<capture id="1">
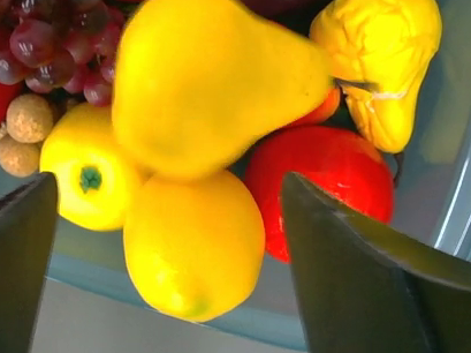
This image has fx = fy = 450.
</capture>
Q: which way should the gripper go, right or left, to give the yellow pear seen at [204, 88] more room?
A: left
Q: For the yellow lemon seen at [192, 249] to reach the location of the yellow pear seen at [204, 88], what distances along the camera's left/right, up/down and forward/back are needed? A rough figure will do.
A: 4 mm right, 66 mm up, 22 mm back
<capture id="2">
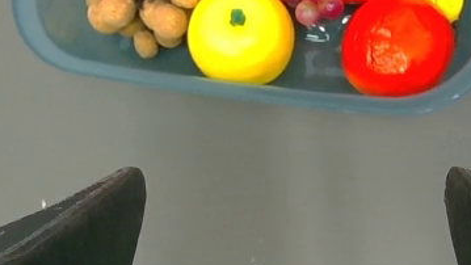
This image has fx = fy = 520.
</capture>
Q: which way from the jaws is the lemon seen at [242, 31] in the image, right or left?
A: left
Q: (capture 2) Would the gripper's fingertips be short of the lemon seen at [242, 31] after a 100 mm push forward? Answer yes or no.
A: yes
